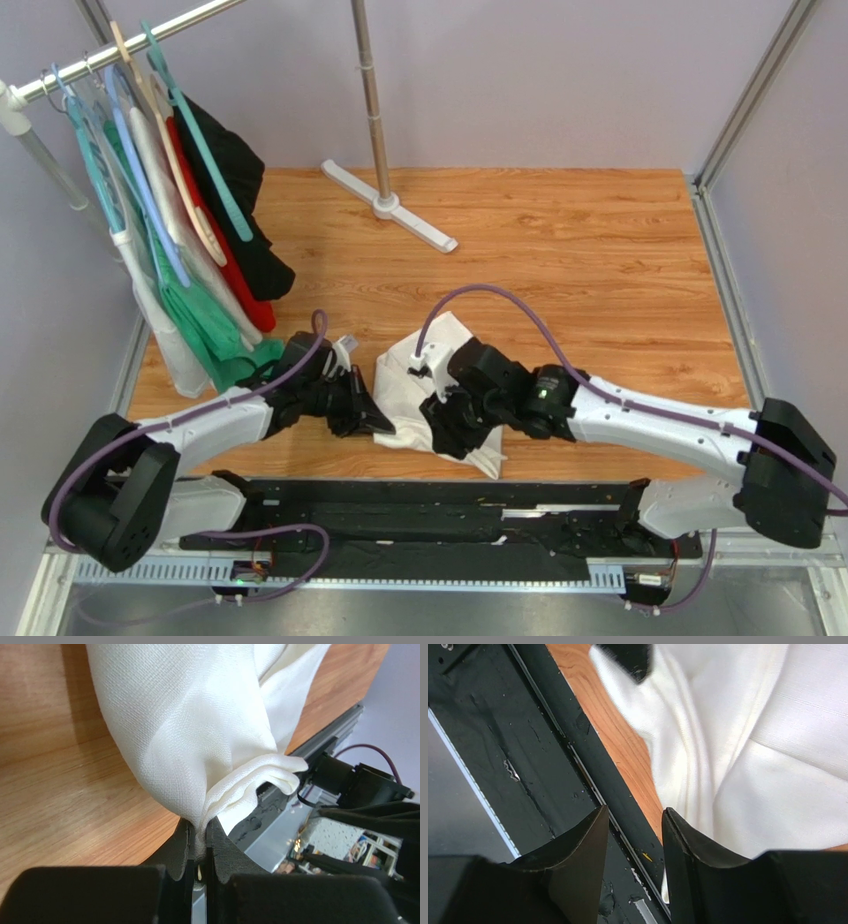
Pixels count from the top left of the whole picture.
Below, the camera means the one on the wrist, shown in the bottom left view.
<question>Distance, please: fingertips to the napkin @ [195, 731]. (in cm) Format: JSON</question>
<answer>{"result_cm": 5.1}</answer>
